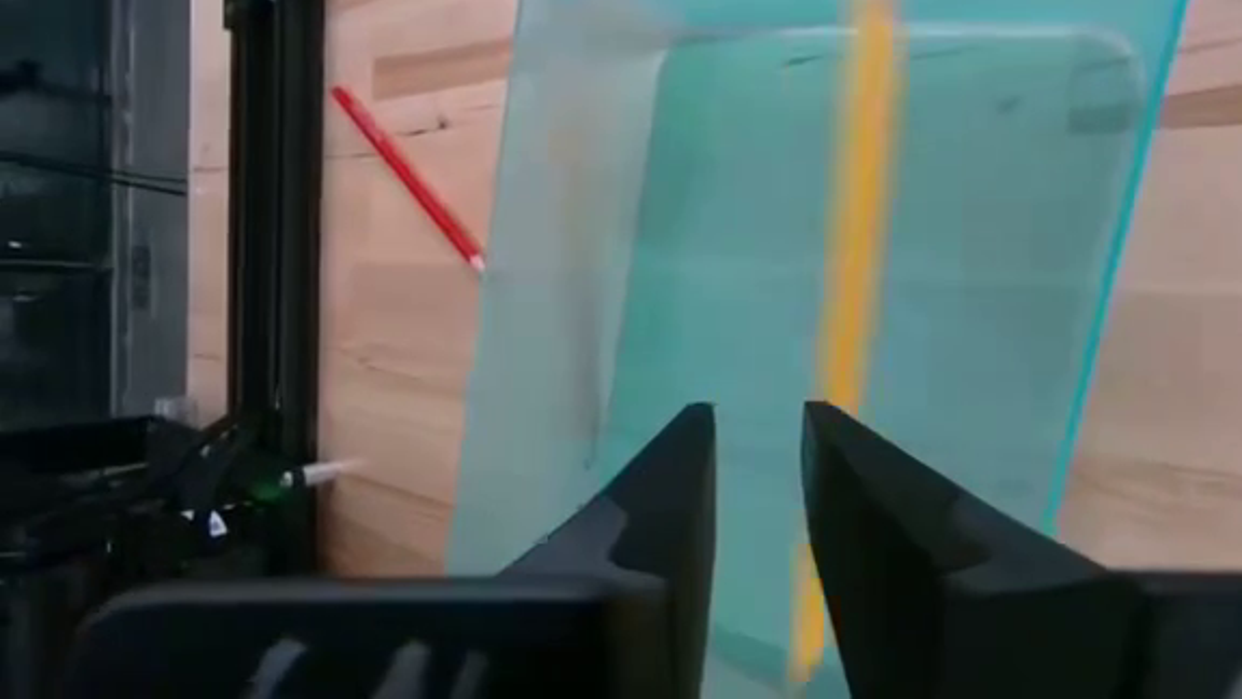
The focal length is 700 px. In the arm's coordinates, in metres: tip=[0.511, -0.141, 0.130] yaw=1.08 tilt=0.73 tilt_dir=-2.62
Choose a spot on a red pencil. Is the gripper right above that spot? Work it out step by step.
Red pencil: pixel (363, 117)
Spot straight below the gripper: (994, 373)
Offset right in the image ~ -0.336 m
Offset up in the image ~ 0.131 m
Image right, in the arm's axes = (cos(yaw), sin(yaw)) = (cos(1.08), sin(1.08)) = (0.471, 0.882)
Image up, in the arm's axes = (-sin(yaw), cos(yaw)) = (-0.882, 0.471)
Move = offset right * image right + offset up * image up = -0.336 * (0.471, 0.882) + 0.131 * (-0.882, 0.471) = (-0.274, -0.235) m
New position = tip + move = (0.511, -0.141) + (-0.274, -0.235) = (0.237, -0.376) m
Length of the move = sqrt((-0.274)**2 + (-0.235)**2) = 0.361 m
Lined up (within 0.02 m)? 0.361 >= 0.02, so no
